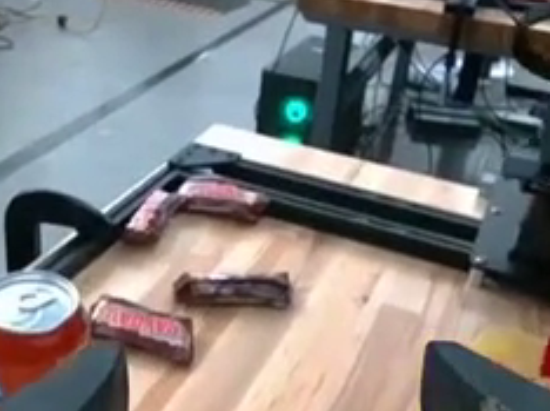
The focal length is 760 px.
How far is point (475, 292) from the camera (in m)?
0.673
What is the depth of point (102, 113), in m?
3.301
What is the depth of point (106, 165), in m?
2.869
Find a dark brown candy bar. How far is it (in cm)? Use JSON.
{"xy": [212, 196], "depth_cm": 75.0}
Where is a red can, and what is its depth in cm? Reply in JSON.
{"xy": [29, 327], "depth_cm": 39.6}
